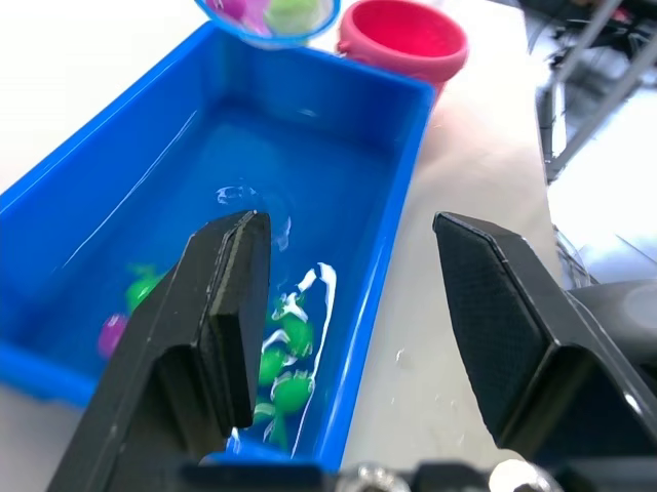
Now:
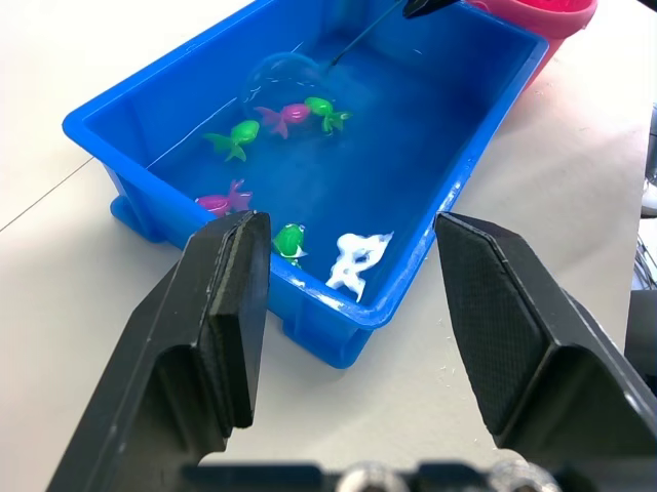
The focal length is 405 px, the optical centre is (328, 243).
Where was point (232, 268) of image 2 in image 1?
on the gripper
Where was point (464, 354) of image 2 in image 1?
on the gripper
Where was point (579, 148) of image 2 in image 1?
[484, 175]
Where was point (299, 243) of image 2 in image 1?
hidden
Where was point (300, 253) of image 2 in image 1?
hidden
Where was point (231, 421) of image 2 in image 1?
on the gripper
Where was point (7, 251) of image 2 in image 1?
out of view
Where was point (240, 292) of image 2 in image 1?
on the gripper
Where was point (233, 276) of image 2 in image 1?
on the gripper
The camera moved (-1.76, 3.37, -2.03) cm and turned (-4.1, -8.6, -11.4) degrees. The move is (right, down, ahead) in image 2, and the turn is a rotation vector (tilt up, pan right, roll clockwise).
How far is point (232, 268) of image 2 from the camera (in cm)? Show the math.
Same point in image 1: it moves with the camera, so can't triangulate
Depth ~ 6.5 cm
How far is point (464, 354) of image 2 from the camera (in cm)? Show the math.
Same point in image 1: it moves with the camera, so can't triangulate
Depth ~ 8.1 cm
